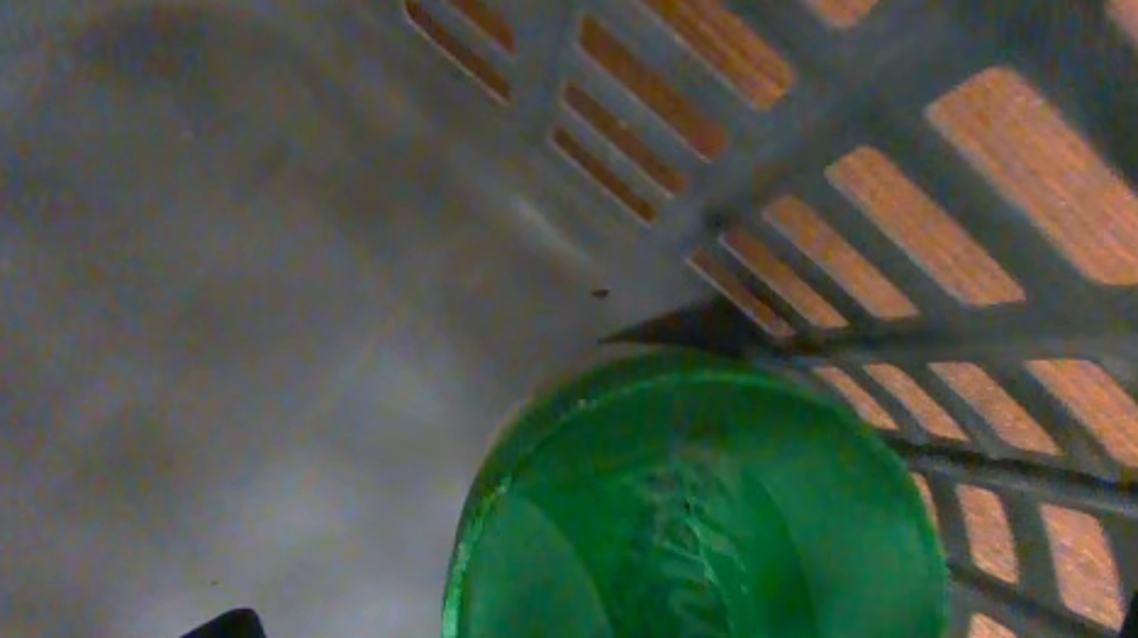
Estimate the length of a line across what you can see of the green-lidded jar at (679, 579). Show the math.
Real span ≈ 6.3 cm
Edge pixels: (448, 582), (943, 577)
Span in pixels = √((943 - 448)² + (582 - 577)²) = 495 px
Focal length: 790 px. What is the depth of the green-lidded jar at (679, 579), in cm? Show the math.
Depth = focal length · real span / span in pixels = 790 · 6.3 / 495 = 10.1 cm
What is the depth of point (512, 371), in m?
0.17
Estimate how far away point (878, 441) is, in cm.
10.0
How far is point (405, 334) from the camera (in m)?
0.17
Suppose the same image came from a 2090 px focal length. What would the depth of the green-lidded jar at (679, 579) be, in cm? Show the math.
Depth = focal length · real span / span in pixels = 2090 · 6.3 / 495 = 26.6 cm
